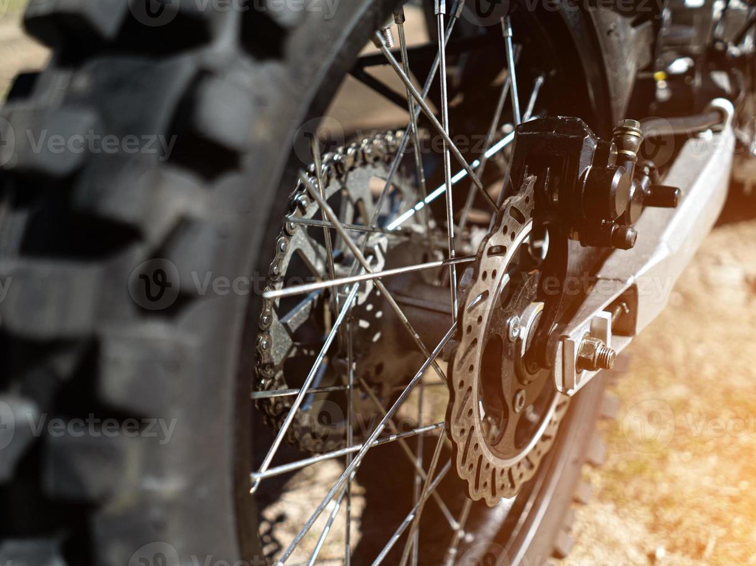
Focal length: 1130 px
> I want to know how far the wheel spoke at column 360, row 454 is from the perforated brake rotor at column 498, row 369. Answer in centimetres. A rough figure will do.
10 centimetres
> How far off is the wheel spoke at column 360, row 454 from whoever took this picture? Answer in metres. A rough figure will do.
0.67 metres
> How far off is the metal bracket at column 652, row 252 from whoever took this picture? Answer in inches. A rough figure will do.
30 inches
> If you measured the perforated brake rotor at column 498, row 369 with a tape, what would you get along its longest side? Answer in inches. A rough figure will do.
8 inches
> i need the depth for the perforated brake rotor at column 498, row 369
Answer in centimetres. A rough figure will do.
69 centimetres
